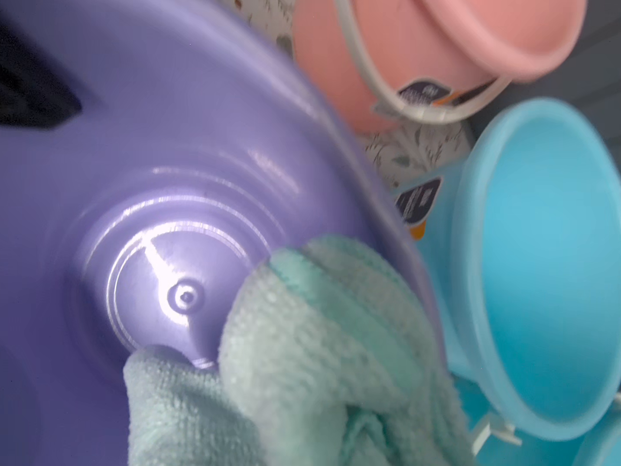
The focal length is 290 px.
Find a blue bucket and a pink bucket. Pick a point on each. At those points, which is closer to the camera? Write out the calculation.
Blue bucket: at (550, 188), depth ≈ 27.6 cm
Pink bucket: at (414, 58), depth ≈ 21.1 cm
Comparison: 21.1 < 27.6
Answer: pink bucket
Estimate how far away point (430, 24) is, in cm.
18.8
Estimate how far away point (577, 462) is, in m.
0.208
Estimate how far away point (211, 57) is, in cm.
6.9
